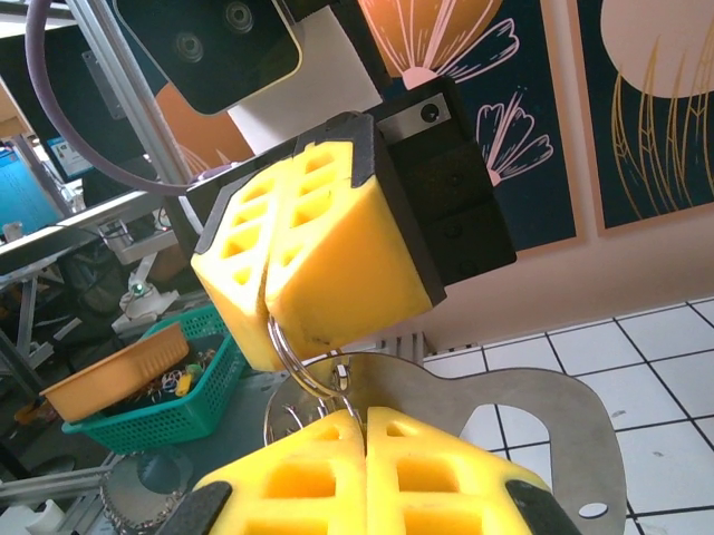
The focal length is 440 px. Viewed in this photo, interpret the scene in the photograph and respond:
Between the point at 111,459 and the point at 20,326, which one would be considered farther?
the point at 20,326

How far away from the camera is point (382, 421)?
83mm

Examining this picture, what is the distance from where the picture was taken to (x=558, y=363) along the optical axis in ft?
2.05

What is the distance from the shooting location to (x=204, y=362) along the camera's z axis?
31.52 inches

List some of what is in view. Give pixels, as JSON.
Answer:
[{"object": "keyring", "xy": [288, 359]}, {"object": "silvery key", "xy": [343, 377]}]

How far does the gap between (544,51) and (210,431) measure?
764 millimetres

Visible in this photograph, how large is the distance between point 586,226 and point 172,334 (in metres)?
0.73

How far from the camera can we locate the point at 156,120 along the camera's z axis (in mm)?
674

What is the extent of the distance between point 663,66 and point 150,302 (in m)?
1.31

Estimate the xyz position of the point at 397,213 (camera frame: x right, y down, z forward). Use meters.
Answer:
(0.010, -0.014, 0.103)

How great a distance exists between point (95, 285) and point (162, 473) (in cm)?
121.5

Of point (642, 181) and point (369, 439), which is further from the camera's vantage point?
point (642, 181)

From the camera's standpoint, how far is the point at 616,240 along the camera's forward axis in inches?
27.08

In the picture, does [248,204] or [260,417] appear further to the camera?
[260,417]

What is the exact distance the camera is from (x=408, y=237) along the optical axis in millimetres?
106

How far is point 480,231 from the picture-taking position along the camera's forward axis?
15.1 centimetres

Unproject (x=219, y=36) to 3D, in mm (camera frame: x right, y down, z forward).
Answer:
(-42, -73, 134)

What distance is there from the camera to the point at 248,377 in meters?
0.87
